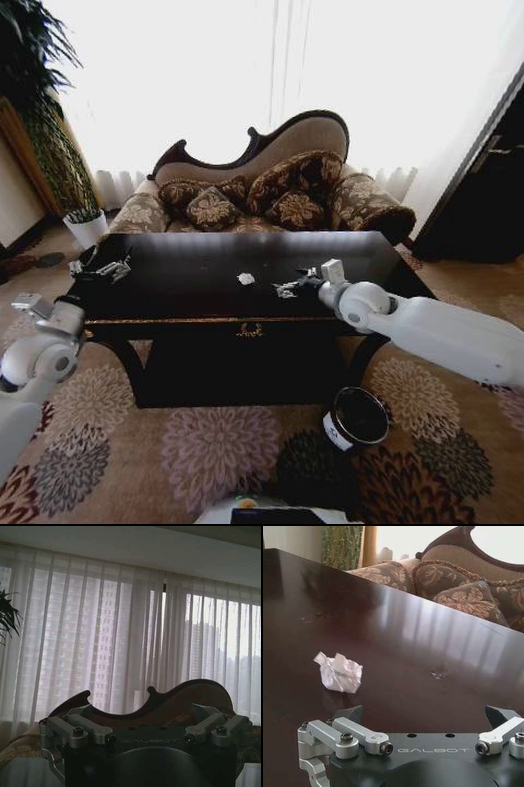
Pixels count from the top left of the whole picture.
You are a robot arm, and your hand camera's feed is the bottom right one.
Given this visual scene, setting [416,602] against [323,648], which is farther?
[416,602]

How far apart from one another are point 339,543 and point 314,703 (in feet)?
6.682

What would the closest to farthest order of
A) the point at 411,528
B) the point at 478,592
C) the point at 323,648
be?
the point at 323,648, the point at 478,592, the point at 411,528

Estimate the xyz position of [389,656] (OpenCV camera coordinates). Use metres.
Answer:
(-0.004, -0.001, 0.348)

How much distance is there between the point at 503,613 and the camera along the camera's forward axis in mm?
1368

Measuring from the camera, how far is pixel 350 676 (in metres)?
0.272

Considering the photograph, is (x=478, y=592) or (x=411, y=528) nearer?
(x=478, y=592)

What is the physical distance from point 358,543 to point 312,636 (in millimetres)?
1901

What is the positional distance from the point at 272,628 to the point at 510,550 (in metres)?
1.611

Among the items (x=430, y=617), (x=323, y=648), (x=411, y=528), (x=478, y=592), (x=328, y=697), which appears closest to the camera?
(x=328, y=697)

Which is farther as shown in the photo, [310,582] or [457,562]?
[457,562]

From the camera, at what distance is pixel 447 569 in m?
1.507

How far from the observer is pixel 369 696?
0.279m

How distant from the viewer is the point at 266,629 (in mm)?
371

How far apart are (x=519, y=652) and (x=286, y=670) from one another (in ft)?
1.083

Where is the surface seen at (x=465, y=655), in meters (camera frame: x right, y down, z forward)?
(0.104, -0.002, 0.369)

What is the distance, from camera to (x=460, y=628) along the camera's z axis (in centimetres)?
44.2

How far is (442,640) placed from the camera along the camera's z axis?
398mm

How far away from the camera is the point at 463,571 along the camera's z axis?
59.49 inches

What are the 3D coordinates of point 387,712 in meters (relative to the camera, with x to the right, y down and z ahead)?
(-0.006, 0.056, 0.261)

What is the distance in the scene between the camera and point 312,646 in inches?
13.72

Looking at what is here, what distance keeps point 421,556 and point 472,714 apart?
5.574ft

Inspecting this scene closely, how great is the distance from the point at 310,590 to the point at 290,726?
33.8cm
